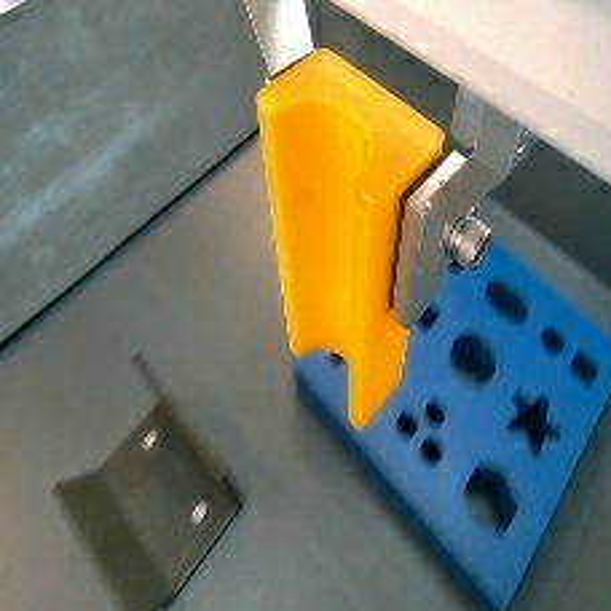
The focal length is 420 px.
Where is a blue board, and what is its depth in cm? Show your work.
Location: (505, 384)
Opposite edges: (389, 495), (593, 322)
Apparent size = √((593 − 389)² + (495 − 322)²) = 267 px
True size ≈ 24.1 cm
Distance from the camera = focal length × true size ÷ apparent size = 420 × 24.1 ÷ 267 = 37.9 cm
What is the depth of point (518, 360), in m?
0.392
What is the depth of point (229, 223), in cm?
52.5
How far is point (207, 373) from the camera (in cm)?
44.0
